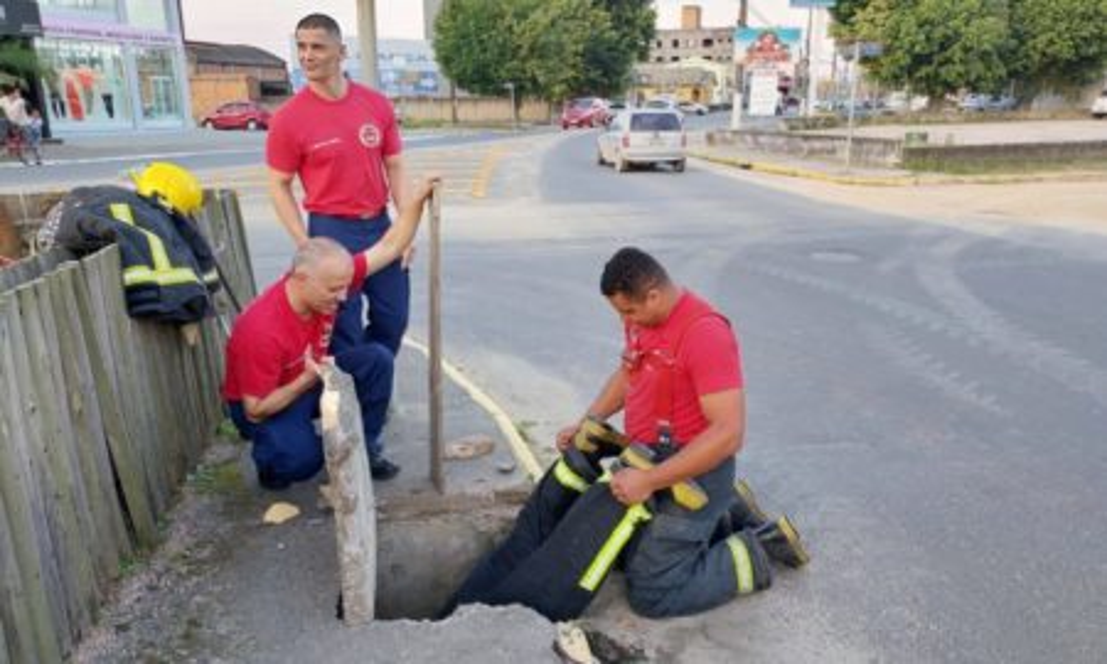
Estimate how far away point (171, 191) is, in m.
4.32
